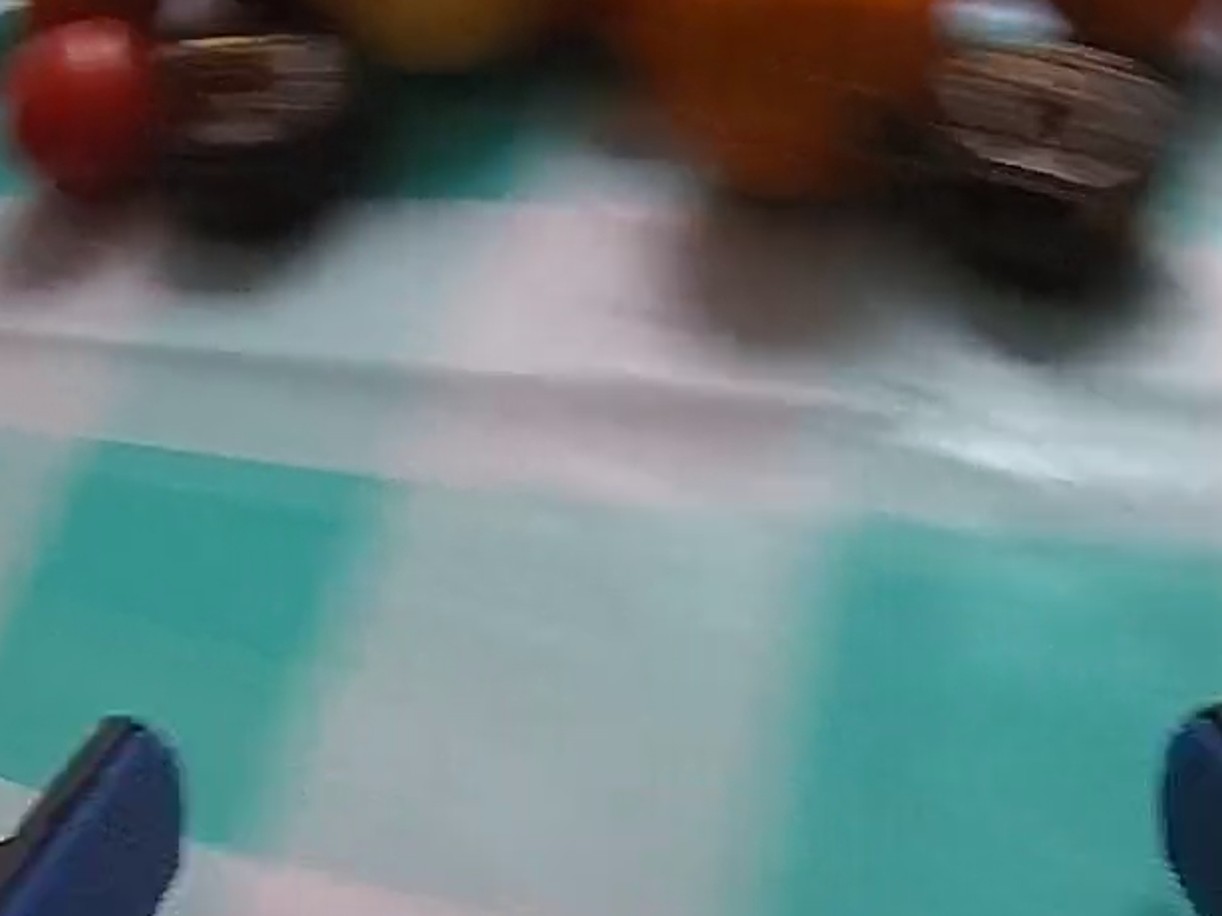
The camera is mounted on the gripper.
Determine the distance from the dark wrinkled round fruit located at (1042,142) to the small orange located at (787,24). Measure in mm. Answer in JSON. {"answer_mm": 37}
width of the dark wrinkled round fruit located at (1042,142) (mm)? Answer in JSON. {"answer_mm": 31}
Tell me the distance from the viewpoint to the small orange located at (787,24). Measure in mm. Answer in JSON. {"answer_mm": 154}
